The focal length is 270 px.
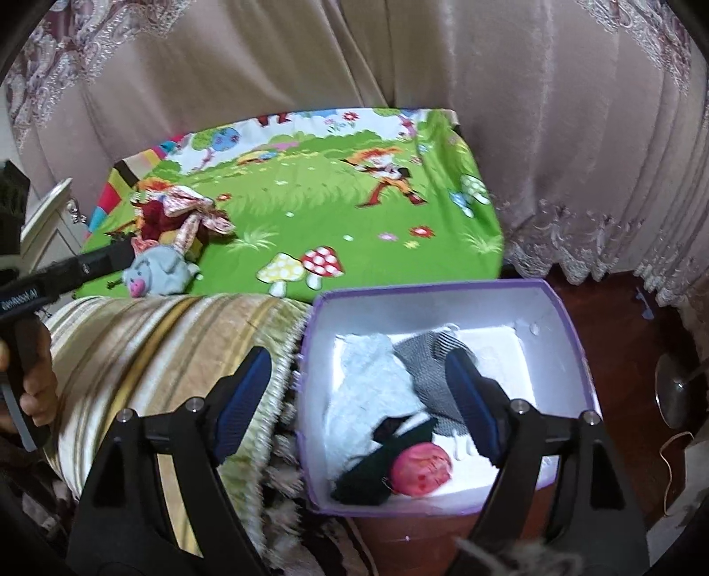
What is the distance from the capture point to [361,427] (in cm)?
26.7

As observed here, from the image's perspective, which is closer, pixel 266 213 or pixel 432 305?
pixel 432 305

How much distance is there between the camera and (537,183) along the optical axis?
0.694 metres

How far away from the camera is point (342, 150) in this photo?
604mm

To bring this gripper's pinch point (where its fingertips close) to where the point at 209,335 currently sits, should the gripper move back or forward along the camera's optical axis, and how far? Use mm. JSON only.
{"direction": "forward", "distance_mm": 81}

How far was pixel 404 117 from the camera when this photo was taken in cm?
67.2

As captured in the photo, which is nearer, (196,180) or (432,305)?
(432,305)

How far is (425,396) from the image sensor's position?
28.7 centimetres

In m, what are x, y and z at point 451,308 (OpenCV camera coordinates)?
(0.124, 0.043, 0.345)

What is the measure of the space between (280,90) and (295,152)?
0.723ft

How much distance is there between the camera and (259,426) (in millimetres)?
171

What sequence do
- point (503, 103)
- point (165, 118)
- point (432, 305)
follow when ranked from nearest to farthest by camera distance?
point (432, 305)
point (503, 103)
point (165, 118)

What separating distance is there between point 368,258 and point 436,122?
0.382 meters

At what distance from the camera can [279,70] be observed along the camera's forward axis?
55.6 centimetres

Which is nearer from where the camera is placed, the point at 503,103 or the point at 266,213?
the point at 266,213

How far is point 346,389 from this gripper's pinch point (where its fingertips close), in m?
0.206

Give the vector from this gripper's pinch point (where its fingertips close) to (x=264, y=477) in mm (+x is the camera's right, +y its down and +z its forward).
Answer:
(-67, 106, 17)

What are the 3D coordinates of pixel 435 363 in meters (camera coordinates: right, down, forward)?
(0.090, 0.101, 0.297)

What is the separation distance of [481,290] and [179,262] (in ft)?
1.310

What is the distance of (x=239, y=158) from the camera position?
0.649 m

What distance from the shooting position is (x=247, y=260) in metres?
0.369

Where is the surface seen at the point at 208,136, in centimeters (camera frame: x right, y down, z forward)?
(-47.8, -44.6, 69.8)

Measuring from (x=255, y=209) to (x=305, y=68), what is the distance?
446 mm

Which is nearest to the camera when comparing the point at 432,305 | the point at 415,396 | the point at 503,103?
the point at 415,396

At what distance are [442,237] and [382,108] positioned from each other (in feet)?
1.751

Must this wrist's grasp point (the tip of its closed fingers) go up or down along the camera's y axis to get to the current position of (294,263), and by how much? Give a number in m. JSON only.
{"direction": "up", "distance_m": 0.053}

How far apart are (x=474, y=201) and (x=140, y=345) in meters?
0.473
